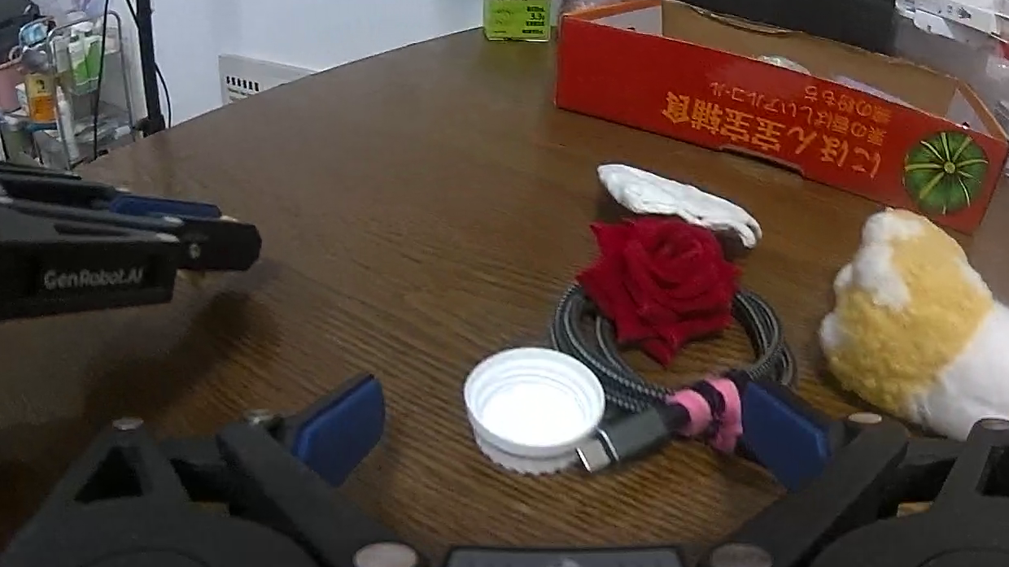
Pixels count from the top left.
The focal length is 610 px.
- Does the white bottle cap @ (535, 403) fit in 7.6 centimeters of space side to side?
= Yes
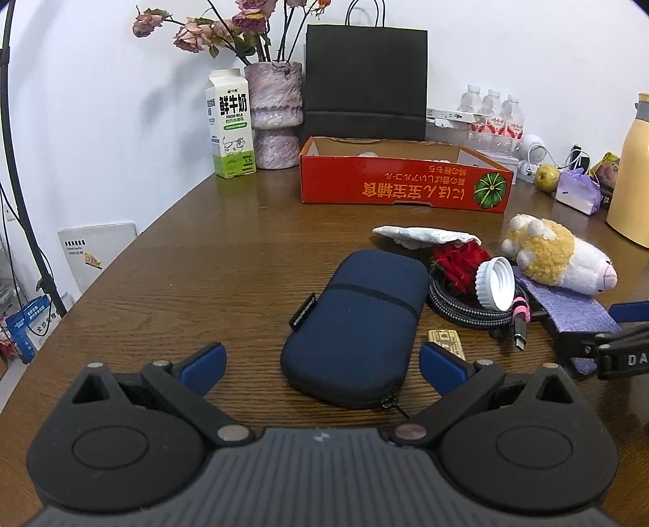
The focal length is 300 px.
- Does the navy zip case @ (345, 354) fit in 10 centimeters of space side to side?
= Yes
